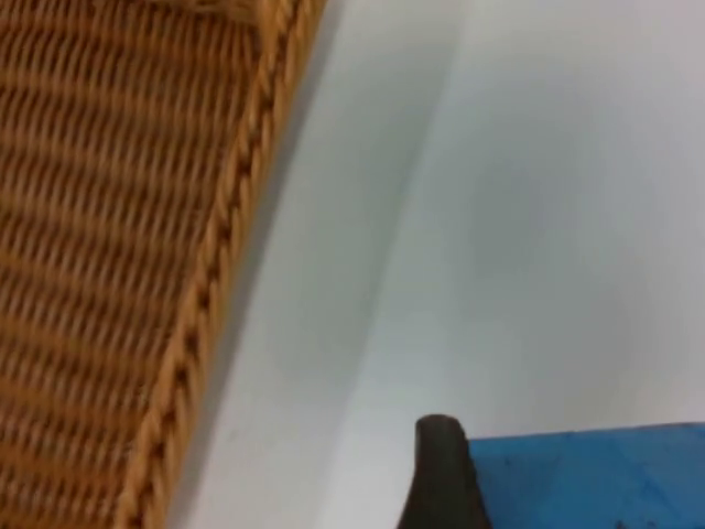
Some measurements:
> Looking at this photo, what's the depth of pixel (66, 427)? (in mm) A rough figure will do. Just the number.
269
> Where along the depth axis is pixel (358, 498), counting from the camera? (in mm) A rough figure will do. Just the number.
273
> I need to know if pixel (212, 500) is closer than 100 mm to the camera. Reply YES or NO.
NO
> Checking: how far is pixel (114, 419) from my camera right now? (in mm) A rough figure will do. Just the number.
270
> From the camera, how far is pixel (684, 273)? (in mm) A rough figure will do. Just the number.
278
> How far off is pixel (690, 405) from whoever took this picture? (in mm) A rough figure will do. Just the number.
271
